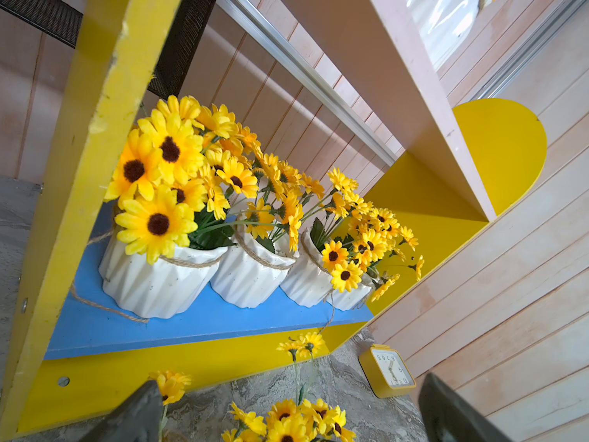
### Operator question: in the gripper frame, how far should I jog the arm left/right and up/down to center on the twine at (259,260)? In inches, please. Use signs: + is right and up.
[-1.3, -2.1]

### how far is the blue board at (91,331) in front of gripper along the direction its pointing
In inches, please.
3.2

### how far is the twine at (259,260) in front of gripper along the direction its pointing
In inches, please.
6.7

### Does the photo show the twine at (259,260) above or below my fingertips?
above

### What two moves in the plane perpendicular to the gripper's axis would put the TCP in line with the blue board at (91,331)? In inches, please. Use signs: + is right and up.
[-5.8, -2.2]

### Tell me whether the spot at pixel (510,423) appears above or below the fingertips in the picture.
below

